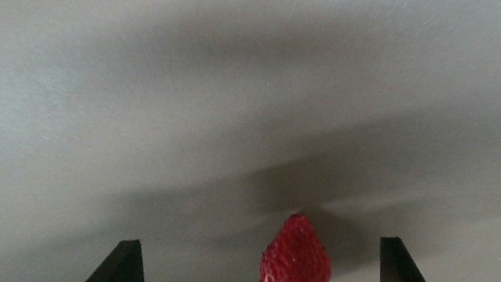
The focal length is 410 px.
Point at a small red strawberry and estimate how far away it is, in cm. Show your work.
Location: (296, 268)
Edges: (264, 251), (330, 268)
Apparent size = sqrt((330 - 264)**2 + (268 - 251)**2) = 68 px
Real size ~ 2.8 cm
Distance = focal length * real size / apparent size = 410 * 2.8 / 68 = 16.9 cm
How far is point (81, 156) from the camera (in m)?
0.178
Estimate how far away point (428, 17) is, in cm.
15.3
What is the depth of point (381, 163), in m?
0.167
